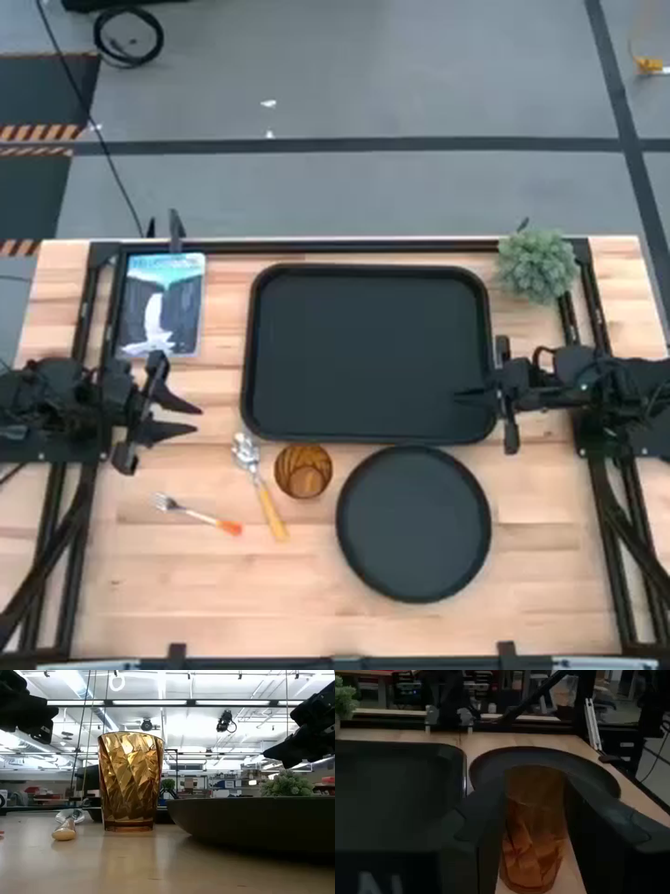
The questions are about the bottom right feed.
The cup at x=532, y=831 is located 175 millimeters from the end effector's fingertips.
